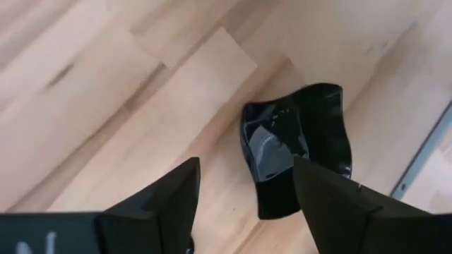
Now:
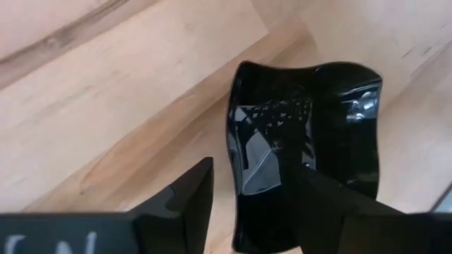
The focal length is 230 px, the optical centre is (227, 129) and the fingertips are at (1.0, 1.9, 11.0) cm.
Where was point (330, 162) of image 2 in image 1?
[319, 152]
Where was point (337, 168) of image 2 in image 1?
[323, 155]
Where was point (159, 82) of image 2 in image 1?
[191, 116]
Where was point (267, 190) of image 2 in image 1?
[275, 176]
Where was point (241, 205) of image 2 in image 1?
[260, 192]
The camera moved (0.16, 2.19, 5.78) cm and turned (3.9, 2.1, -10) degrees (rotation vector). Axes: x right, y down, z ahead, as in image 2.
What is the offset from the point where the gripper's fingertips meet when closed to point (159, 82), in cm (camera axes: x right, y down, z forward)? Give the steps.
Same point in image 1: (191, 116)
Lens distortion: small
Without the rotation = (191, 116) rotated by (-3.9, -2.1, 10) degrees = (184, 125)
Shift in y = 125 - 82 = 43 px
Pixels from centre = 125 - 129 = -4 px
Depth = (focal length * move down - pixels from centre * move ahead) / shift = (230 * 2.19 - (-4) * 5.78) / 43 = (503.7 - (-23.12)) / 43 = 526.82 / 43 = 12.3 cm
Right of the camera = (x - centre x) * depth / focal length = (159 - 227) * 12.3 / 230 = -3.6 cm
Down from the camera = (y - centre y) * depth / focal length = (82 - 129) * 12.3 / 230 = -2.5 cm
Offset = (right, down, depth) - fingertips = (-3.6, -2.5, 12.3) - (1.0, 1.9, 11.0) = (-4.6, -4.4, 1.3) cm
Between the fingers? no
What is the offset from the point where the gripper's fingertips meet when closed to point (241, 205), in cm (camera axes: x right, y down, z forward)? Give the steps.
Same point in image 1: (260, 192)
Lens distortion: small
Without the rotation = (260, 192) rotated by (-3.9, -2.1, 10) degrees = (239, 213)
Shift in y = 213 - 205 = 8 px, too small to triangulate
Estimated depth: about 9.7 cm
Right of the camera = (x - centre x) * depth / focal length = (241 - 227) * 9.7 / 230 = 0.6 cm
Down from the camera = (y - centre y) * depth / focal length = (205 - 129) * 9.7 / 230 = 3.2 cm
Offset = (right, down, depth) - fingertips = (0.6, 3.2, 9.7) - (1.0, 1.9, 11.0) = (-0.4, 1.3, -1.3) cm
Between the fingers? yes
